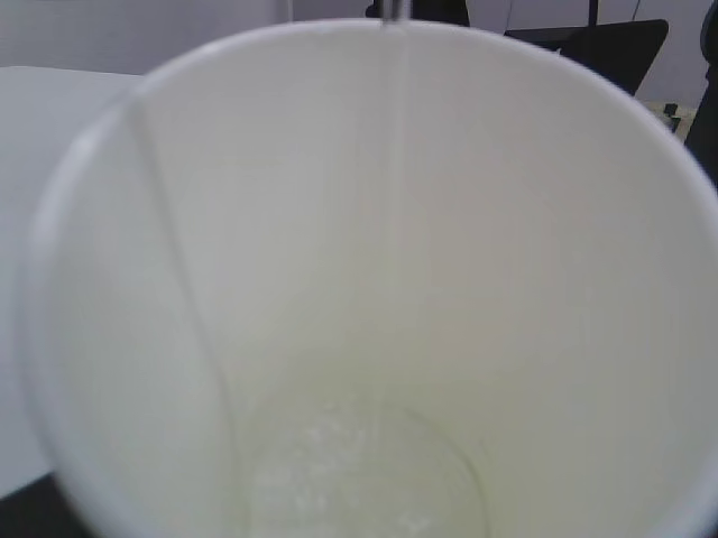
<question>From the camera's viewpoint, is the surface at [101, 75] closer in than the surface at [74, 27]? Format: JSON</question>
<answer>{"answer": true}</answer>
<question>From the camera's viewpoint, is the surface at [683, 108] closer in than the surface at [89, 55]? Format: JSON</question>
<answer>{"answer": false}</answer>
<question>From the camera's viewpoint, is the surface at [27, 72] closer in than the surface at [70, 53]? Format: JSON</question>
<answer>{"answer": true}</answer>
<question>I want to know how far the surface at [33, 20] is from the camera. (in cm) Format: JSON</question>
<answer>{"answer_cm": 68.7}</answer>
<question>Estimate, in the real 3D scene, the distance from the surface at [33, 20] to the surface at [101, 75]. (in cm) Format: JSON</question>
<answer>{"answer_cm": 15.8}</answer>
